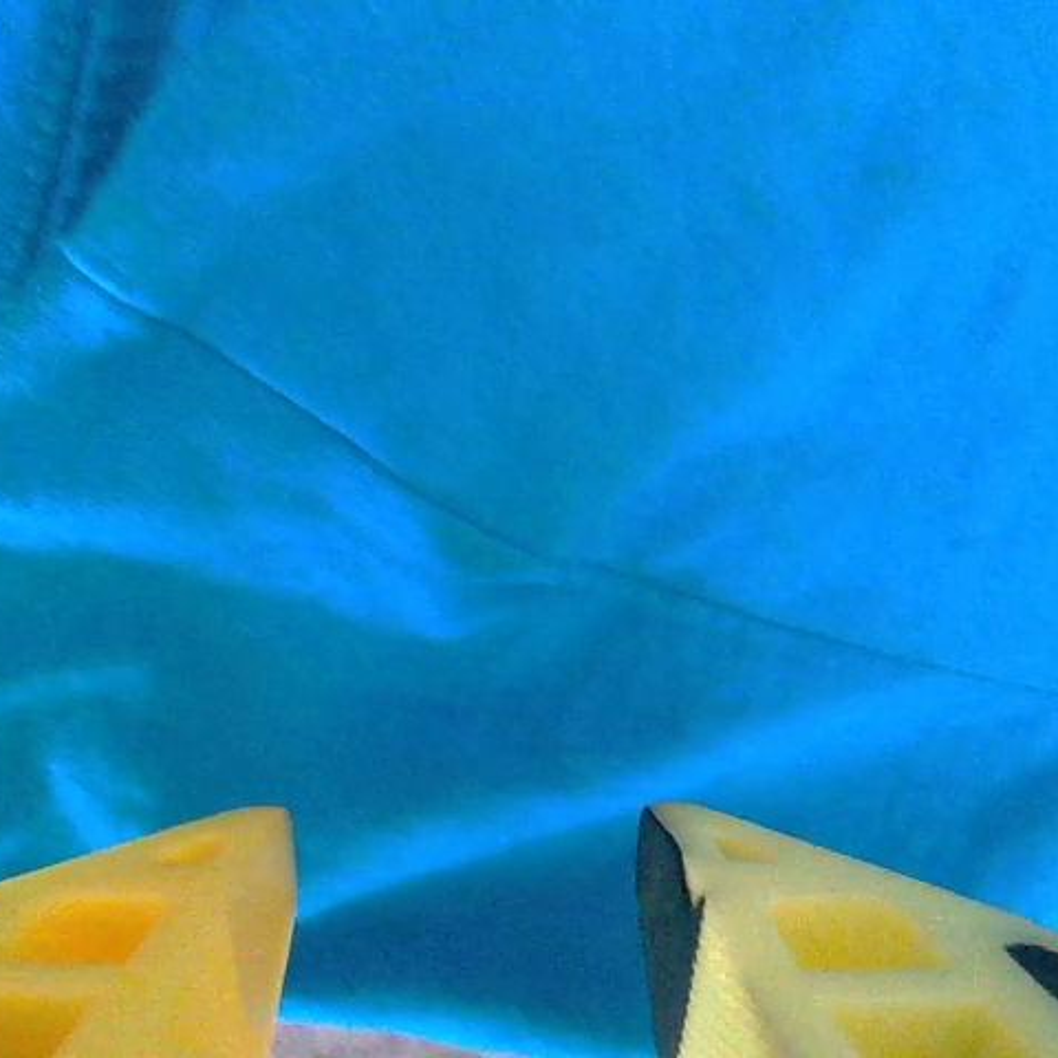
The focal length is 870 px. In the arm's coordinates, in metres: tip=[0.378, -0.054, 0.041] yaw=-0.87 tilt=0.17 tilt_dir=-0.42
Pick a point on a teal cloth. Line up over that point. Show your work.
Teal cloth: at (457, 430)
Going straight down, the gripper lands at: (438, 750)
Error right in the image ≈ 0.004 m
Error up in the image ≈ 0.041 m
Image right, in the arm's axes = (cos(yaw), sin(yaw)) = (cos(-0.87), sin(-0.87)) = (0.645, -0.764)
Image up, in the arm's axes = (-sin(yaw), cos(yaw)) = (0.764, 0.645)
Move = error right × image right + error up × image up = 0.004 × (0.645, -0.764) + 0.041 × (0.764, 0.645) = (0.034, 0.023) m
Goal = tip + move = (0.378, -0.054) + (0.034, 0.023) = (0.412, -0.031) m
Distance to move = √(0.034² + 0.023²) = 0.041 m
Lined up already (within 0.02 m)? 0.041 ≥ 0.02, so no
